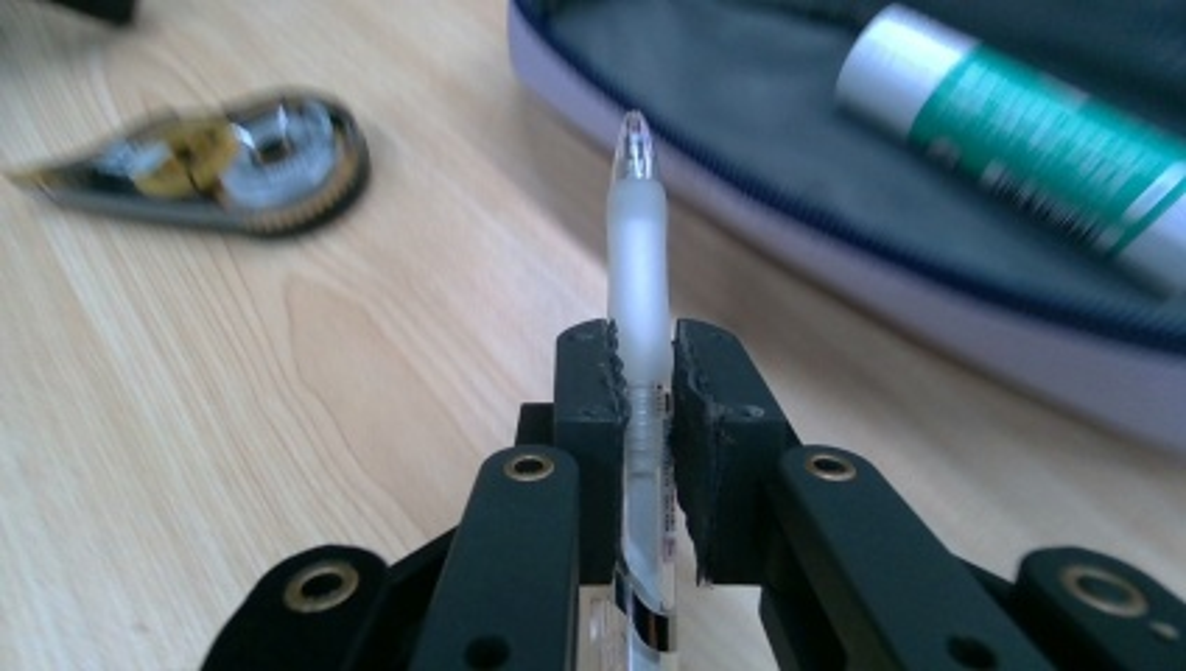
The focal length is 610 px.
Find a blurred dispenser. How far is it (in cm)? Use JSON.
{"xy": [225, 157], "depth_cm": 17.0}
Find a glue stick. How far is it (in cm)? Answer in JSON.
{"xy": [1025, 143], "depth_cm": 14.3}
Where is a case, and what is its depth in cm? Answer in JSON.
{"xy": [843, 183], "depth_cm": 16.2}
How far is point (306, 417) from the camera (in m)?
0.144
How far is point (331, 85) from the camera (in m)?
0.209
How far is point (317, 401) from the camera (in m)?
0.146
